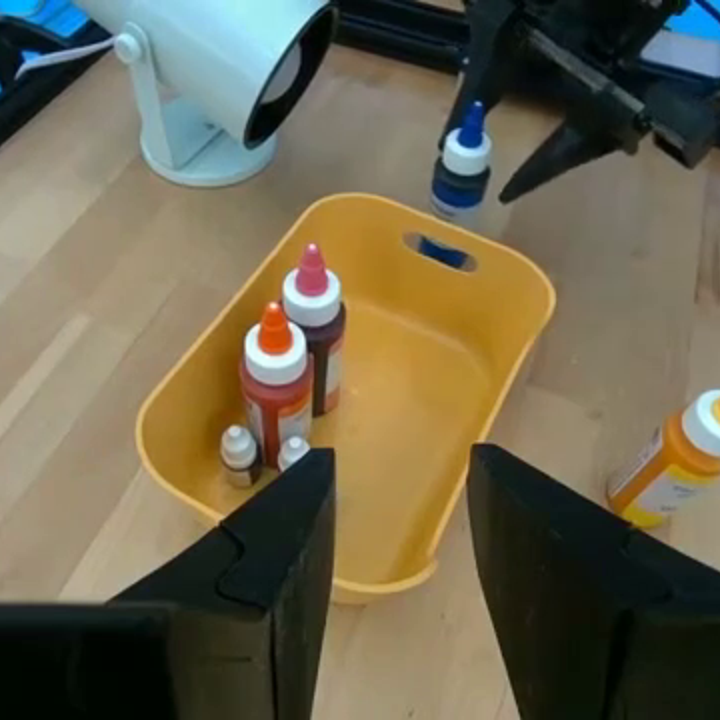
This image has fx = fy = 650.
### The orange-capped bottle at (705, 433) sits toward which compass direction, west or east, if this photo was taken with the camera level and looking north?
East

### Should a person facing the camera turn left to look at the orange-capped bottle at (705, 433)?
Yes

